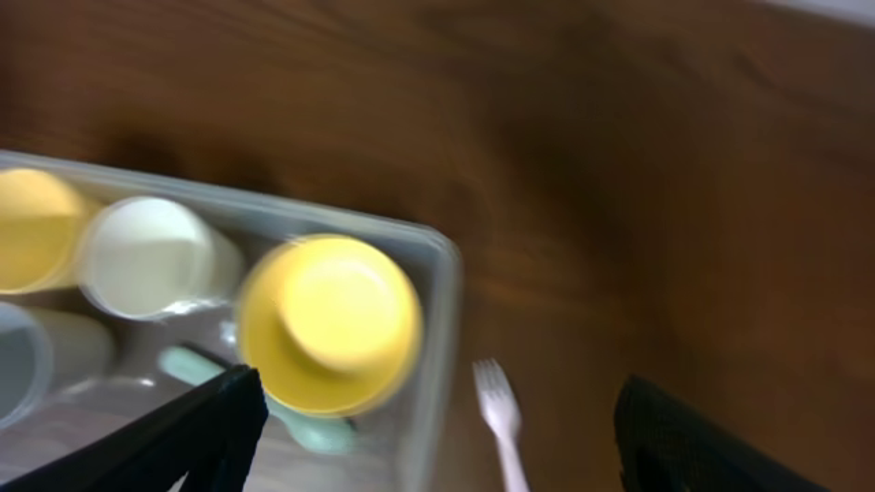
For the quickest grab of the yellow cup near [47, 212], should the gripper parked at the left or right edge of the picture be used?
Left.
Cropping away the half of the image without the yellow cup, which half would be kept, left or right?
Left.
